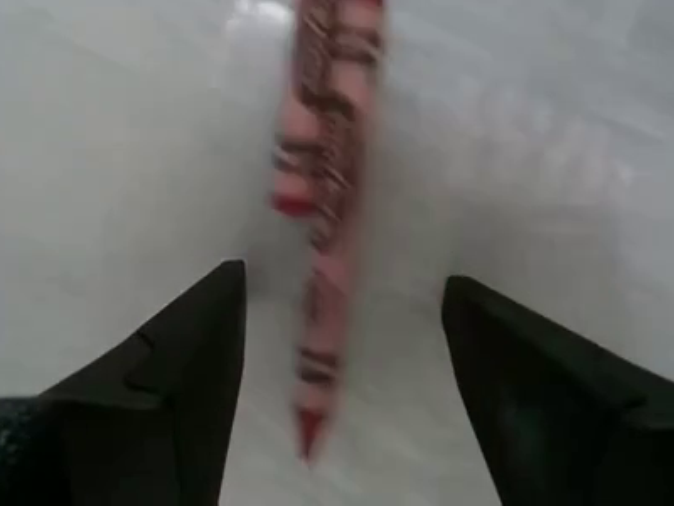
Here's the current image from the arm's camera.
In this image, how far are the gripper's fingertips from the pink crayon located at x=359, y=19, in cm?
5.3cm
